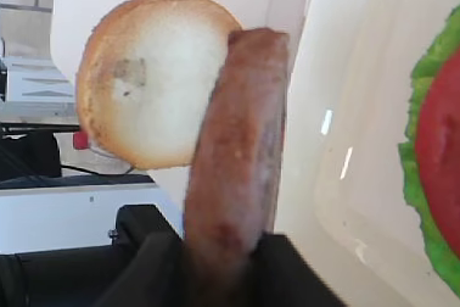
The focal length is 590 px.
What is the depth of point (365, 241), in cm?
26.7
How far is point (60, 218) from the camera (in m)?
1.049
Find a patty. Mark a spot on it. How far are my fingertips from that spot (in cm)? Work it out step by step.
Where the fingertips would meet: pixel (216, 272), depth ≈ 12.2 cm
Patty: pixel (234, 172), depth ≈ 11.0 cm
Forward = object depth - fingertip depth = 11.0 - 12.2 = -1.2 cm
Right of the fingertips ≈ 0.3 cm
Down from the fingertips ≈ -2.1 cm
Distance = √(forward² + right² + down²) = √((-1.2)² + 0.3² + (-2.1)²) = 2.4 cm
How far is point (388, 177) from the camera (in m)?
0.253
